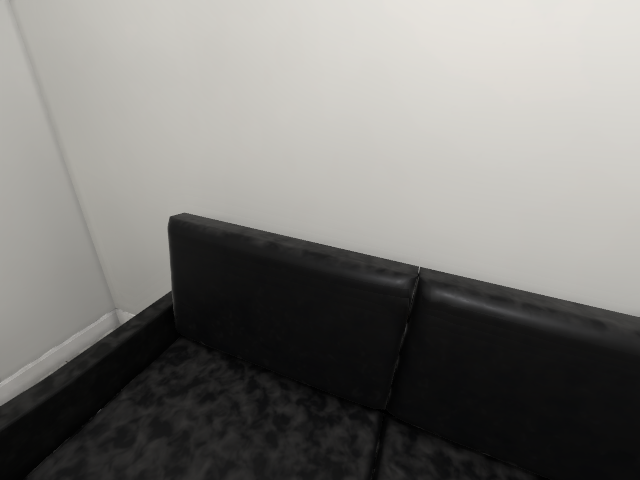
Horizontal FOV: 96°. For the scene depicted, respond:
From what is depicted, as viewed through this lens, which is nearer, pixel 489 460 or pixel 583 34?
pixel 583 34

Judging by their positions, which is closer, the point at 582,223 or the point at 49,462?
the point at 582,223

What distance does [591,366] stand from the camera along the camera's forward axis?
0.611 meters

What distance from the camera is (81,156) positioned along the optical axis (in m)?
1.206

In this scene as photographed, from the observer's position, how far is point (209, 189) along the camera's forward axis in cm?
103.2

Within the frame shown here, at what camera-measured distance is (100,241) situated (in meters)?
1.416

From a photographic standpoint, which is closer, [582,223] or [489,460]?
[582,223]

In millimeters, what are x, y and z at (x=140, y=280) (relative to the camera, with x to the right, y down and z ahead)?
(-888, 200, 1432)

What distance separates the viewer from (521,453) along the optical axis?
725mm

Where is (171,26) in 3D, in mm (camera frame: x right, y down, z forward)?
(-427, -613, 831)

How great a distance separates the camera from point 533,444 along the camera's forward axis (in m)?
0.708

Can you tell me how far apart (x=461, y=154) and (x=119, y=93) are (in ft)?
3.666

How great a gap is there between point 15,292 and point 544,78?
1.899m

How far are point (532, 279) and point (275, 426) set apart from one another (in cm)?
82.0

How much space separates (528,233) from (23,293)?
185.5cm

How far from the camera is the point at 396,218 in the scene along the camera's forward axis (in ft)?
2.714

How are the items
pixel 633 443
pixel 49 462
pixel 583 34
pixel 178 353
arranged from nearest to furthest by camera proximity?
pixel 583 34 < pixel 633 443 < pixel 49 462 < pixel 178 353

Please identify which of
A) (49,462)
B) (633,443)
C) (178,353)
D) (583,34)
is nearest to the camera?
(583,34)

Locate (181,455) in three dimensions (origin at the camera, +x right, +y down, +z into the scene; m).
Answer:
(-0.365, 0.568, 0.763)

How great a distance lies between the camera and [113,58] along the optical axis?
3.110 ft

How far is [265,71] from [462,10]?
0.482 metres

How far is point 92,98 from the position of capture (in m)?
1.052

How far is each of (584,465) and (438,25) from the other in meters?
1.056
